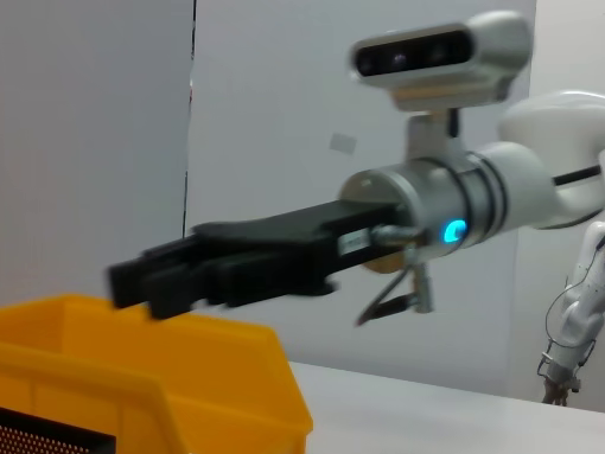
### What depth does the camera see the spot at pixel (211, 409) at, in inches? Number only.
20

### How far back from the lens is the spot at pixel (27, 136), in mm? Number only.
625

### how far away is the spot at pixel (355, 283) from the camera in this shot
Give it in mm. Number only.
866

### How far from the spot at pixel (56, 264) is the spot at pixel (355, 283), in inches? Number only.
14

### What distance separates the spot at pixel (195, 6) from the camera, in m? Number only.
0.90

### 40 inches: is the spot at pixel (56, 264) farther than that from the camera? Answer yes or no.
no

